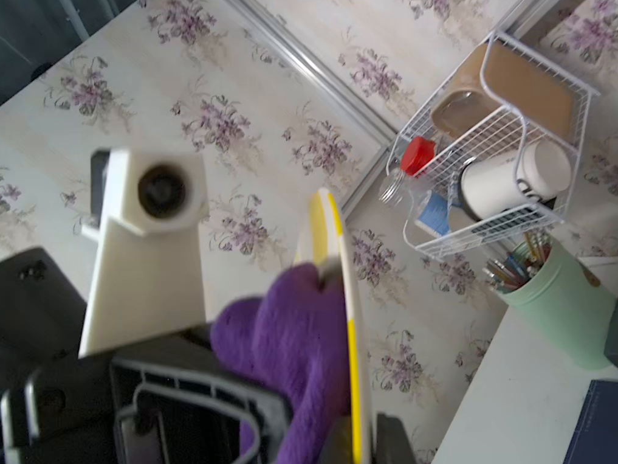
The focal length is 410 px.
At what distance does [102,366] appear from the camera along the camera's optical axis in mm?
157

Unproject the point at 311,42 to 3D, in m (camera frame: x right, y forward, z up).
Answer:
(0.010, 0.804, 0.354)

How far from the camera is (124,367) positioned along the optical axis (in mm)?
157

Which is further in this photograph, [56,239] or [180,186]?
[56,239]

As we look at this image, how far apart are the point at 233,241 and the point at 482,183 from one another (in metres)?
0.462

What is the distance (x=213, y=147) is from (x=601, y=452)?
2.411 feet

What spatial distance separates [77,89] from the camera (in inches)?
30.09

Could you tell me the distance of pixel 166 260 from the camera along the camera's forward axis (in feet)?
0.621

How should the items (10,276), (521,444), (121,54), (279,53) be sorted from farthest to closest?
(279,53), (121,54), (521,444), (10,276)

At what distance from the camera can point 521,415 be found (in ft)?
1.991

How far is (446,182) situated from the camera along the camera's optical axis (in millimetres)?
638

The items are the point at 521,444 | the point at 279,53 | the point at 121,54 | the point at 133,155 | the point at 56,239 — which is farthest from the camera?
the point at 279,53

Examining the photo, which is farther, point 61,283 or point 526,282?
point 526,282

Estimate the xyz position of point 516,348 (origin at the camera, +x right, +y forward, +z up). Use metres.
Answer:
(0.376, 0.707, -0.194)

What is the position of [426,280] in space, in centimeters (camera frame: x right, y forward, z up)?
(25.4, 84.6, -9.4)

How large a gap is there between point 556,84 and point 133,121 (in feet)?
2.280

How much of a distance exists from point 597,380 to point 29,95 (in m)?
0.968

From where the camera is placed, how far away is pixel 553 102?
0.460 meters

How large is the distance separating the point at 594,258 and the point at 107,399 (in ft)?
2.556

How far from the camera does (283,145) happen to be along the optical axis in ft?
2.709

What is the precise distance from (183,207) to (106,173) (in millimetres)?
33

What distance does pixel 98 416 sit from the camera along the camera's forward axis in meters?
0.156

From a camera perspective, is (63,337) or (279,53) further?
(279,53)
